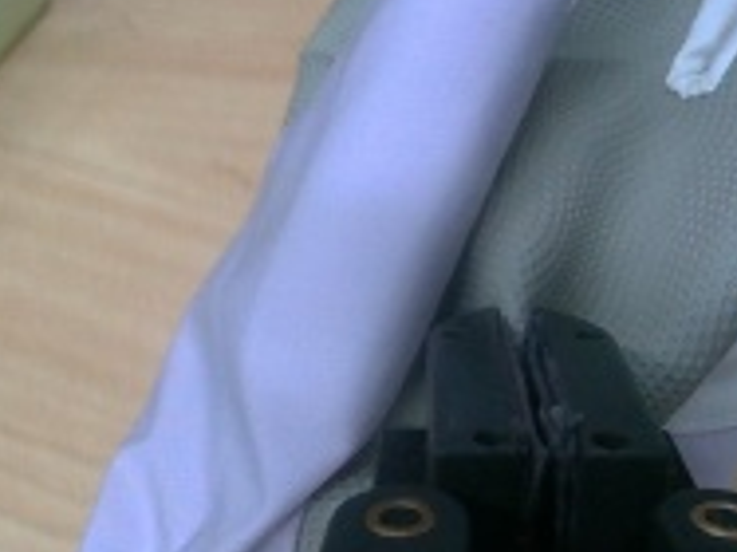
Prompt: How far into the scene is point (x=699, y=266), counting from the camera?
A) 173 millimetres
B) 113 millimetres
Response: B

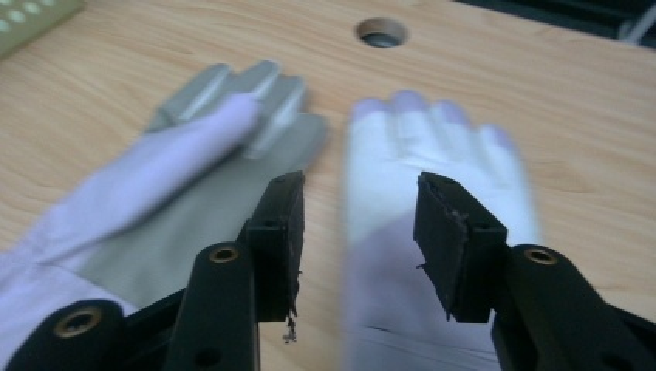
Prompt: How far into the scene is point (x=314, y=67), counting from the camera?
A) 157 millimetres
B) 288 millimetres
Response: B

